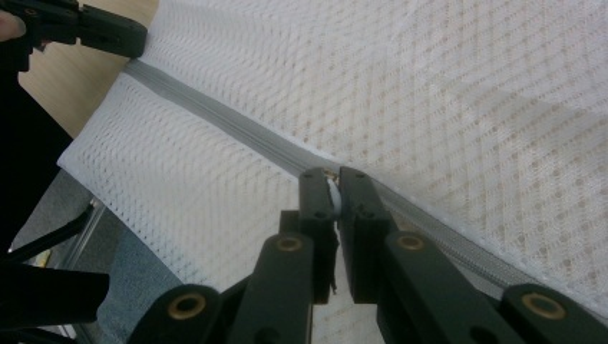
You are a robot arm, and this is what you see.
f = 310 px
In this picture, how far from the camera is the spot at 228,274 (centimeters)? Digits only. 16.8
What's the front-to-back distance from the spot at 473,33 to the spot at 75,92, relative to the camera (centimeters)? Digits only. 13.7
Checking: how far is the spot at 387,126 from my camera right now (centimeters)? Digits only. 15.0
Work out how far the spot at 75,92 is from the spot at 228,274. In centimeters, please. Digits only. 23.7
Distance of the spot at 255,321 from the lens (centimeters)? Digits only. 4.9
